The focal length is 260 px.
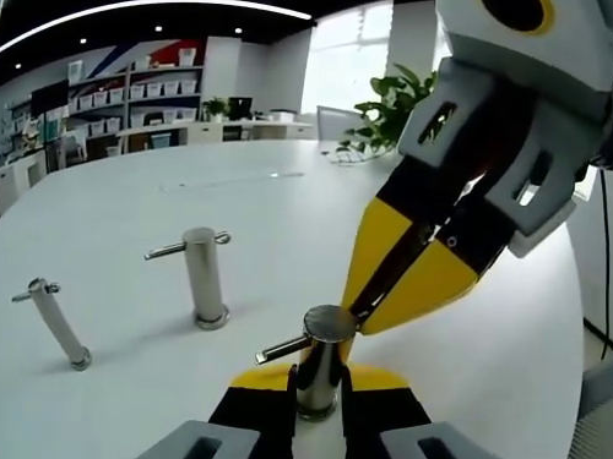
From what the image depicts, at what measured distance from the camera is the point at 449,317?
7.26 inches

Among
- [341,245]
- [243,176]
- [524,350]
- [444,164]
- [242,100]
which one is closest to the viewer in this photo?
[444,164]

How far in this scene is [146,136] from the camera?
3.803 m

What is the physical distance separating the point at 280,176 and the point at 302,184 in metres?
0.066

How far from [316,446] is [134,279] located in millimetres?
192

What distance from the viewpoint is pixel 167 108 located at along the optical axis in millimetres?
4032

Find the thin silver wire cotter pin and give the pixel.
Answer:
(280, 349)

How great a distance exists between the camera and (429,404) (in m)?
0.113

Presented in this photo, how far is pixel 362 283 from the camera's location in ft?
0.315

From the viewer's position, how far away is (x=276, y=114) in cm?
361.7

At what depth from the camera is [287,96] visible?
14.695 ft

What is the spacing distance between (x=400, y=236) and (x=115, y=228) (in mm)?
329

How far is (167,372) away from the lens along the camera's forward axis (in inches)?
4.65

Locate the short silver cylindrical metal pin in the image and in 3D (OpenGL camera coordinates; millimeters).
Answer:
(327,331), at (8, -36, -88)

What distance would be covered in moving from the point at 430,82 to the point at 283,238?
0.745m

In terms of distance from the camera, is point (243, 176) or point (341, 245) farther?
point (243, 176)

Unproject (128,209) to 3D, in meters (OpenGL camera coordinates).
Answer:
(-0.264, 0.035, -0.321)

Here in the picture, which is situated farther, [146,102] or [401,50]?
[146,102]

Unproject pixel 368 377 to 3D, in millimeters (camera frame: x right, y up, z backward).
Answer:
(23, -55, -84)
